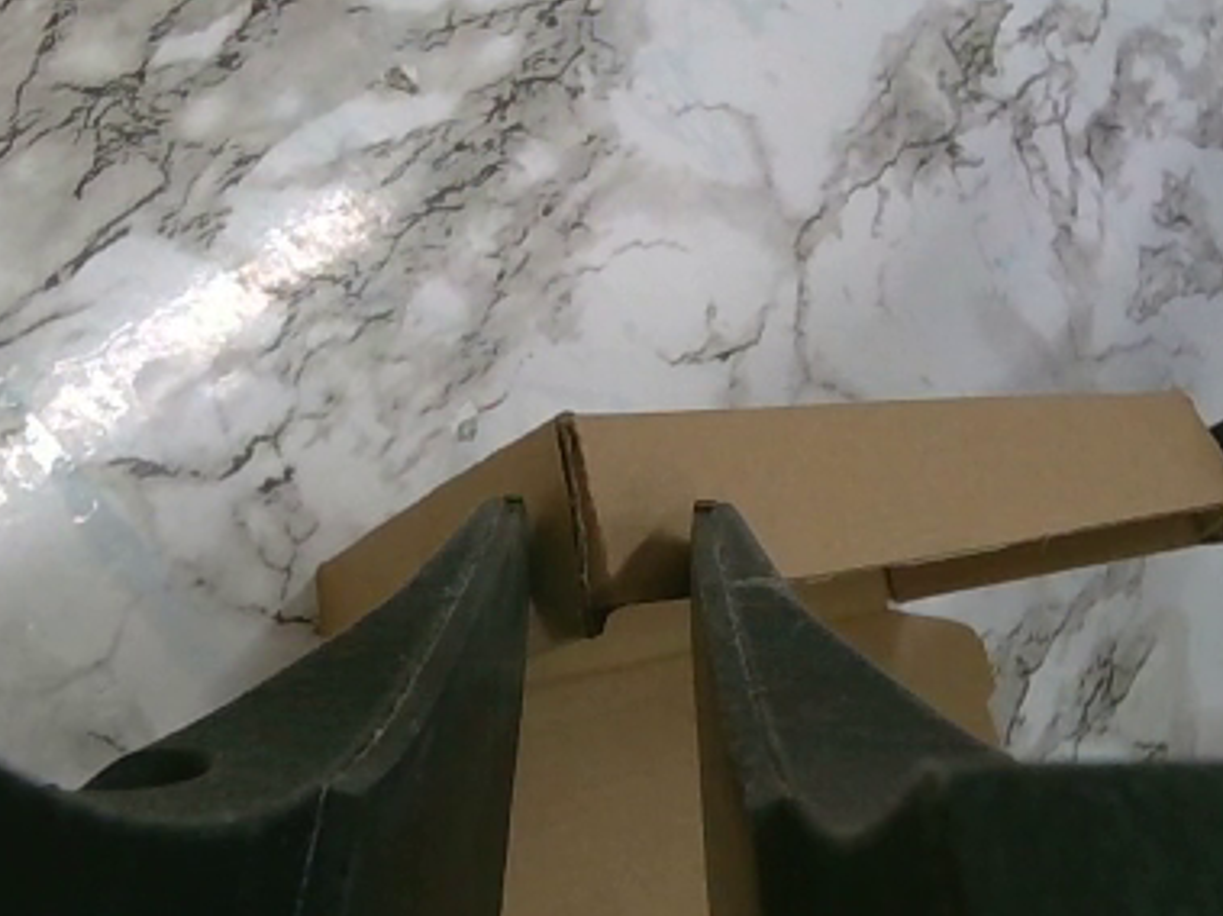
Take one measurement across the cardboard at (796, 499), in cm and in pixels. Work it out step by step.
Physical size: about 15.4 cm
Endpoints: (332, 559), (1215, 445)
Size in the image = sqrt((1215 - 332)^2 + (559 - 445)^2) = 890 px
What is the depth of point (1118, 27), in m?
0.41
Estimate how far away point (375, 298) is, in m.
0.23
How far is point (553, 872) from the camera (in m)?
0.22
